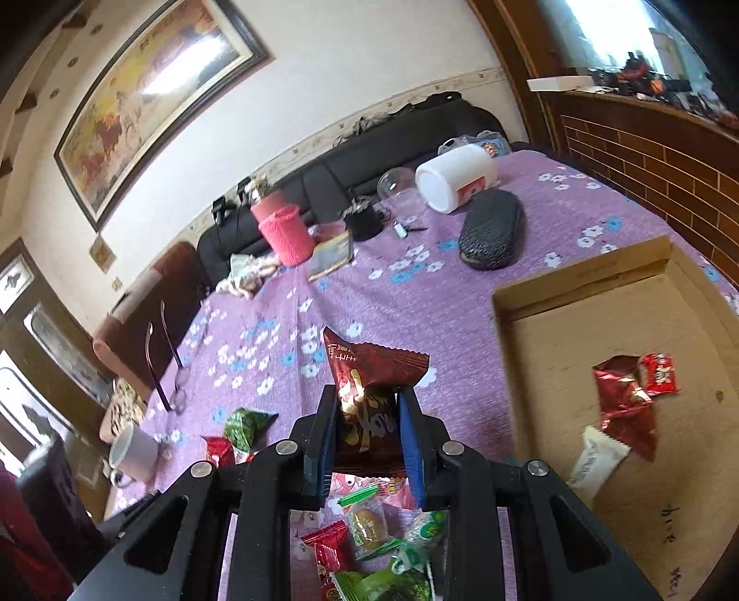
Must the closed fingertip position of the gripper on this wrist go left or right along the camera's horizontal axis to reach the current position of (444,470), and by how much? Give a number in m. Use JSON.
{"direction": "right", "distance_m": 0.022}

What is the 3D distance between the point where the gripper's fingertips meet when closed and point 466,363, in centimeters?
12.1

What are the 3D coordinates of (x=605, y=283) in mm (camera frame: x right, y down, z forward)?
(211, -32, 180)

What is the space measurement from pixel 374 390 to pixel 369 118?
1618 mm

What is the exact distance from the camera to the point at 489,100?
3.728 ft

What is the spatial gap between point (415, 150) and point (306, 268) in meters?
1.07

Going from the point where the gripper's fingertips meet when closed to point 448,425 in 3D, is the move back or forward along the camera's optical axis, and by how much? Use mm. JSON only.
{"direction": "forward", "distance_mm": 61}

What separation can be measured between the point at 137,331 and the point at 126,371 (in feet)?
0.69

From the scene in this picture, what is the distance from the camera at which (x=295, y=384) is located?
292mm

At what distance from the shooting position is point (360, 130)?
50.09 inches

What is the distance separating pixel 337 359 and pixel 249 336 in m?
0.36

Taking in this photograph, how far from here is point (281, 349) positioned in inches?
13.97

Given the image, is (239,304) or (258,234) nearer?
(239,304)

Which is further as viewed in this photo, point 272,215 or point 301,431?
point 272,215

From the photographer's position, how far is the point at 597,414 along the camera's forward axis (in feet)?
0.43

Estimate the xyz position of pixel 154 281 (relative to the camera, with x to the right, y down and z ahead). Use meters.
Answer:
(-1.196, -0.213, 1.285)

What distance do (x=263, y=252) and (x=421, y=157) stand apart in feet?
3.16

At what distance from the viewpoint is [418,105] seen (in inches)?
45.30

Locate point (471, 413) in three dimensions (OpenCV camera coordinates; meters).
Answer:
(0.077, 0.068, 0.187)

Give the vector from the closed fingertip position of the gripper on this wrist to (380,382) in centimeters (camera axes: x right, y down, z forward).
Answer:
(0.5, -1.1, -1.7)

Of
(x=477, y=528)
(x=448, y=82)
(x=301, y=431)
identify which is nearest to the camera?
(x=477, y=528)

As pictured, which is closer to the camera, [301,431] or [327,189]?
[301,431]

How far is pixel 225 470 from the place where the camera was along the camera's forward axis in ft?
0.23

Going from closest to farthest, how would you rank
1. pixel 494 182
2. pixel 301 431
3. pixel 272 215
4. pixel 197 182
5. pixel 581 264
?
pixel 301 431
pixel 581 264
pixel 494 182
pixel 272 215
pixel 197 182

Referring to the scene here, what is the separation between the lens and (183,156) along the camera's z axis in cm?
130.0

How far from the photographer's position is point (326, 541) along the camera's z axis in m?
0.15

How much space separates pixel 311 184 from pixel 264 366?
122.3 cm
